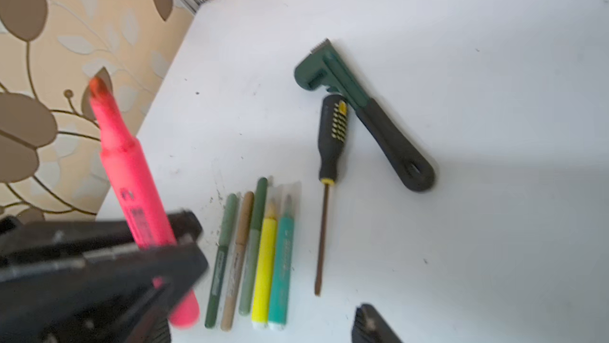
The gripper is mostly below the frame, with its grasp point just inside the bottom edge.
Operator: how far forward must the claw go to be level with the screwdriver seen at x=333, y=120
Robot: around 24.1 centimeters
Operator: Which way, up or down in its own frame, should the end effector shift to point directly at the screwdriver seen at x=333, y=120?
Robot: down
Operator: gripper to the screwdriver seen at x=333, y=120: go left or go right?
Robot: right
